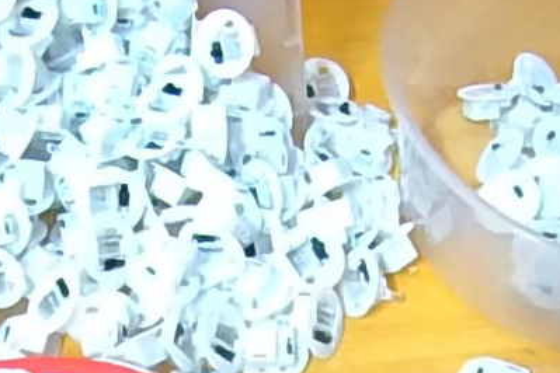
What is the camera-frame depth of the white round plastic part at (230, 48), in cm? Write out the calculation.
Opposite edges: (226, 8), (226, 79)
Real size across the view: about 3.6 cm
Size in the image = 79 - 8 = 71 px
Focal length: about 850 px
Distance from the camera = focal length * real size / size in the image = 850 * 3.6 / 71 = 43.1 cm
